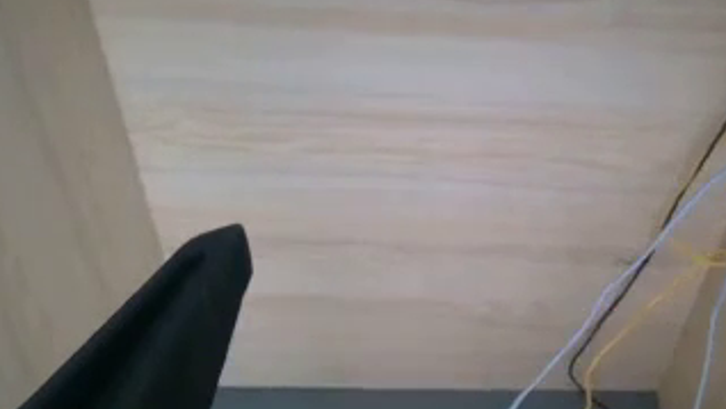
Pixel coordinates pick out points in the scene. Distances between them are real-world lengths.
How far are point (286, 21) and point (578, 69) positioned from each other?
1.015ft

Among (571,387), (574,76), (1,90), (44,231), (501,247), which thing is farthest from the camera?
(571,387)

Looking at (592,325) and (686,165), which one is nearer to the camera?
(686,165)

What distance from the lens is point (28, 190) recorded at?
70.8cm

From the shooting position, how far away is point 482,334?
1.09 metres

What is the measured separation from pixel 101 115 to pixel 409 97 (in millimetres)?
317

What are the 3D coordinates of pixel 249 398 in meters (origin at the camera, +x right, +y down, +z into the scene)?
(-0.168, 0.299, 1.168)

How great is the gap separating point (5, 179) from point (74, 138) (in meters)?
0.12

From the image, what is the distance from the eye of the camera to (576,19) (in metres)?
0.77

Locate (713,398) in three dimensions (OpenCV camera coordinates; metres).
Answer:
(0.471, 0.261, 0.933)

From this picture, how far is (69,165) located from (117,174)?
0.349 ft

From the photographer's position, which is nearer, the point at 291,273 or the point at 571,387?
the point at 291,273

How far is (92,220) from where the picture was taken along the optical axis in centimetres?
81.9

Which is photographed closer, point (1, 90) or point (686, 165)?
point (1, 90)

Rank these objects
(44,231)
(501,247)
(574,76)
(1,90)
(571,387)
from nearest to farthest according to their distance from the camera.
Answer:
(1,90) < (44,231) < (574,76) < (501,247) < (571,387)

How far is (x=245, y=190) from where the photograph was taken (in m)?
0.95

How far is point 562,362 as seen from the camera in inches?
43.93

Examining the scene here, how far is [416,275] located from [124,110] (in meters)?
0.41

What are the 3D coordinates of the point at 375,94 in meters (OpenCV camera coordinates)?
(0.018, -0.117, 0.849)

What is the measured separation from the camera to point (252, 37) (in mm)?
818

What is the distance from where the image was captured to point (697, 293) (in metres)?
1.00

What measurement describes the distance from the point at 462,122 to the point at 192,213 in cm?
35.7

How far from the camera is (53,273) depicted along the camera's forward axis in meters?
0.75
